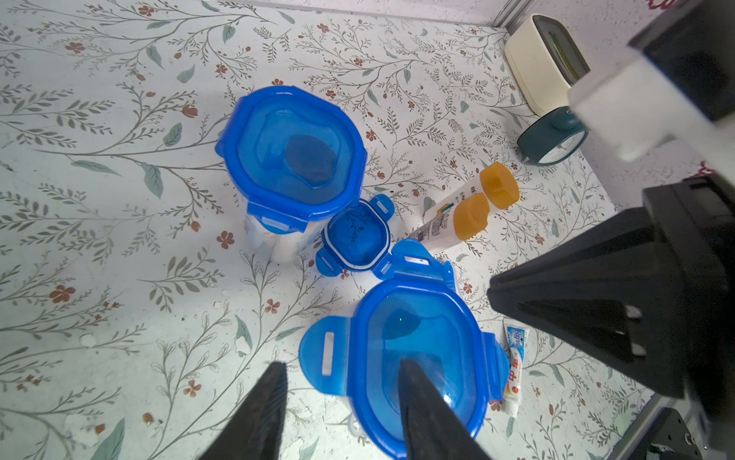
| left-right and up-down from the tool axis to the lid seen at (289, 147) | Left: 3.7 centimetres, up: 5.7 centimetres |
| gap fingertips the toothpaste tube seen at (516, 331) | 31.8 centimetres |
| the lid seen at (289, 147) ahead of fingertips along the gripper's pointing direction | 10.1 centimetres |
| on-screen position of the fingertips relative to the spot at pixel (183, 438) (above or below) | Above |
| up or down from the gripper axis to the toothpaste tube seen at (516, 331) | Down |
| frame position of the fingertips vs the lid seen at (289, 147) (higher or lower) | Lower |
